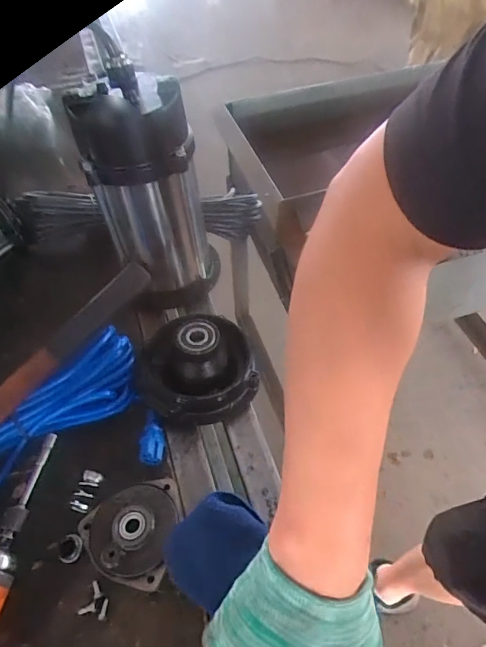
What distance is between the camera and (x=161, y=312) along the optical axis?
0.61 metres

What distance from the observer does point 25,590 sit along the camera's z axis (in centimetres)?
42.1

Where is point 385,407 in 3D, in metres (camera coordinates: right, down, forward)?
(0.094, 0.056, 0.305)

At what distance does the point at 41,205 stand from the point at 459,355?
1342 millimetres

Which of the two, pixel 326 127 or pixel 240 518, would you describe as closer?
pixel 240 518

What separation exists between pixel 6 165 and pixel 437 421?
1.35 metres

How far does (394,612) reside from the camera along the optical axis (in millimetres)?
1060

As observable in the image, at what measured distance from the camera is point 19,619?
0.41 metres

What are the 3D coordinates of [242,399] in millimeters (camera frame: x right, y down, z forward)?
(0, 86, 527)

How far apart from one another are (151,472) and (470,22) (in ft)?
7.81

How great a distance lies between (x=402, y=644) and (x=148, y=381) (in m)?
0.91

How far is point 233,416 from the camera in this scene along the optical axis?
20.42 inches

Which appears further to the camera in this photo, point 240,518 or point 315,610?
point 240,518

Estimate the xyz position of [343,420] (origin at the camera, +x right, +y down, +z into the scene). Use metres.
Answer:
(0.066, 0.064, 0.303)

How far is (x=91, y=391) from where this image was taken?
0.51 metres

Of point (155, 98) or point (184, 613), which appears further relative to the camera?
point (155, 98)

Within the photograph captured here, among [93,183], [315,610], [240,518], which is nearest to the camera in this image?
[315,610]

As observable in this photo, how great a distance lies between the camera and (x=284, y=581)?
0.31 meters

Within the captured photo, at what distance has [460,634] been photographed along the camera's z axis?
1018mm

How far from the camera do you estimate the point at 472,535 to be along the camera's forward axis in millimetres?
592

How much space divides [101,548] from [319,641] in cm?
21.7

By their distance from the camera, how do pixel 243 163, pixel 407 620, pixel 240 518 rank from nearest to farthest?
1. pixel 240 518
2. pixel 243 163
3. pixel 407 620

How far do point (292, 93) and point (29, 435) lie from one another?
0.91 metres
